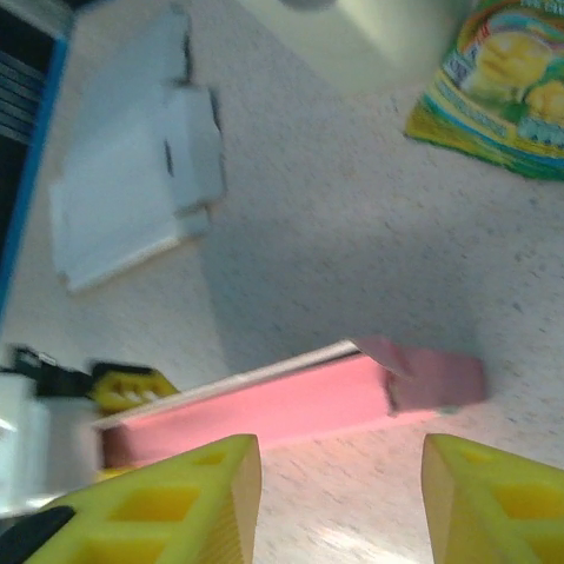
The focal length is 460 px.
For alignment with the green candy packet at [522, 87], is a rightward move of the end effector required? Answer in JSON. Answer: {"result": true}
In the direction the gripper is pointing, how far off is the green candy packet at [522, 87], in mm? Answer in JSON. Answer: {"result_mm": 231}
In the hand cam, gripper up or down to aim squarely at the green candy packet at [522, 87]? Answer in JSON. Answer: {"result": "up"}
